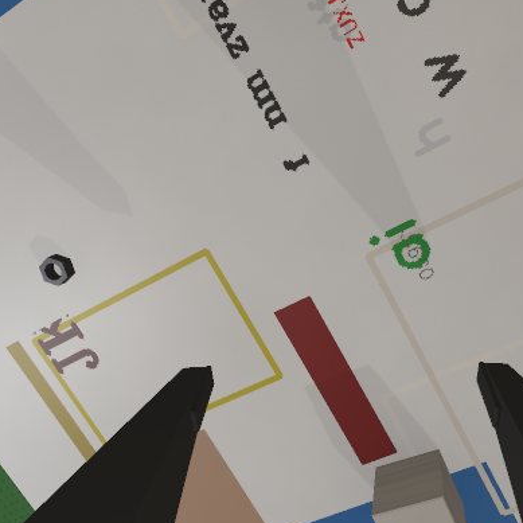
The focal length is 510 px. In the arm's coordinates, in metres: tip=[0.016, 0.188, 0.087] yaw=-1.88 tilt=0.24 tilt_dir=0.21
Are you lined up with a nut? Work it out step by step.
Nut: at (53, 274)
Where the gripper would land: (353, 334)
Offset right in the image: about -0.110 m
Offset up in the image: about 0.020 m
Image right, in the arm's axes = (cos(yaw), sin(yaw)) = (cos(-1.88), sin(-1.88)) = (-0.304, -0.953)
Image up, in the arm's axes = (-sin(yaw), cos(yaw)) = (0.953, -0.304)
Move = offset right * image right + offset up * image up = -0.110 * (-0.304, -0.953) + 0.020 * (0.953, -0.304) = (0.052, 0.099) m
New position = tip + move = (0.016, 0.188) + (0.052, 0.099) = (0.068, 0.287) m
Distance to move = sqrt(0.052^2 + 0.099^2) = 0.112 m
Lined up (within 0.02 m)? 0.112 >= 0.02, so no
